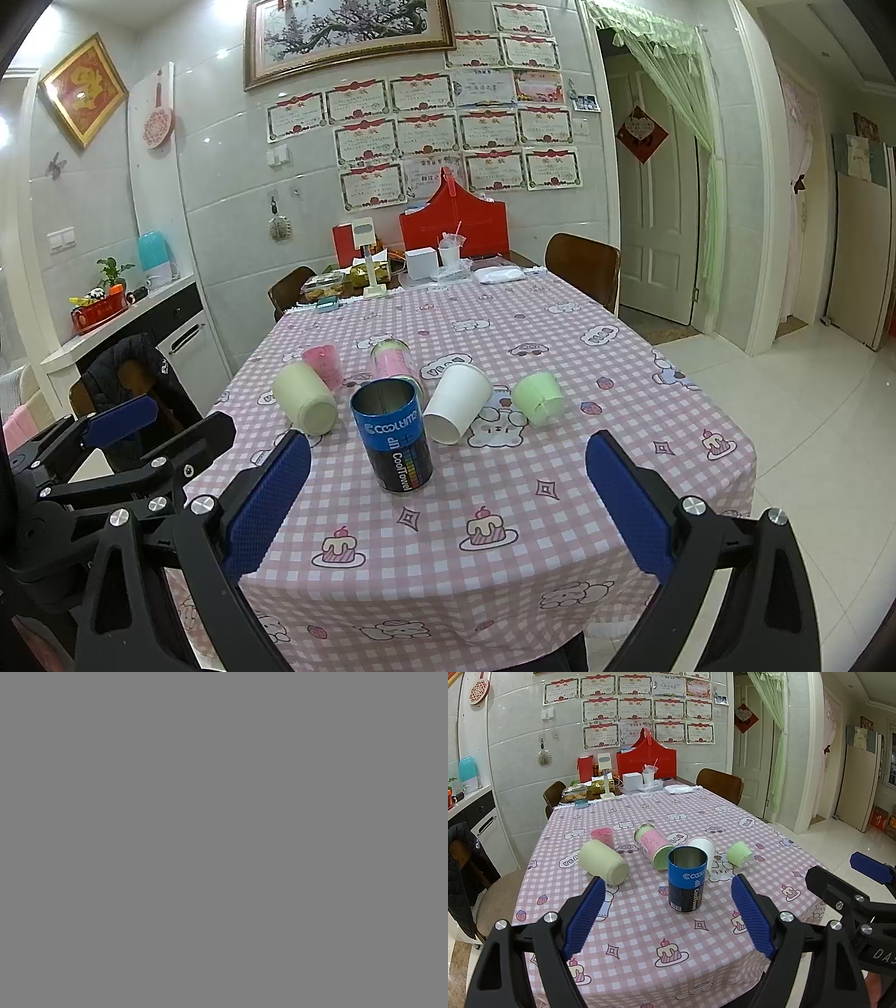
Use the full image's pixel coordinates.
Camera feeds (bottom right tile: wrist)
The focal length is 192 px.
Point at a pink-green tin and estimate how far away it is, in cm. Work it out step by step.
Pixel: (655, 846)
Opposite edges: (644, 856), (664, 836)
Apparent size = sqrt((664 - 644)^2 + (856 - 836)^2) = 28 px
Physical size: about 6.5 cm
Distance = focal length * physical size / apparent size = 192 * 6.5 / 28 = 44.6 cm
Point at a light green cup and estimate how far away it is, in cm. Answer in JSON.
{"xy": [739, 854], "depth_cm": 43.2}
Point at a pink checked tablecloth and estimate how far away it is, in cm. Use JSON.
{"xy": [635, 930], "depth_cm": 30.1}
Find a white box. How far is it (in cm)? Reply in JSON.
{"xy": [632, 781], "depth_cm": 107.6}
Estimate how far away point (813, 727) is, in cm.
147.0
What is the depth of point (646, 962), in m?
0.24
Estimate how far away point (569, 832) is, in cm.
63.2
